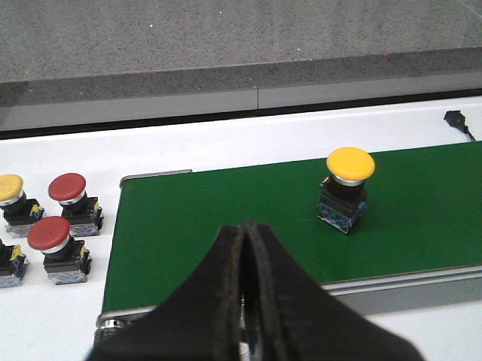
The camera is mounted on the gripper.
Give me the depth of the green conveyor belt. (Unit: centimeters)
34.6 centimetres
The yellow button near <350, 163>: how wide? (Unit: centimeters)
3.8 centimetres
From where this photo was taken, how far away is the yellow button near <350, 163>? (Unit: centimeters)
30.8 centimetres
Estimate how far the red mushroom-cap button near <68, 186> lies from the yellow button near <350, 163> in the physical scene. (Unit: centimeters)
28.8 centimetres
please estimate depth for the red mushroom-cap button near <68, 186>
(Unit: centimeters)
39.2 centimetres
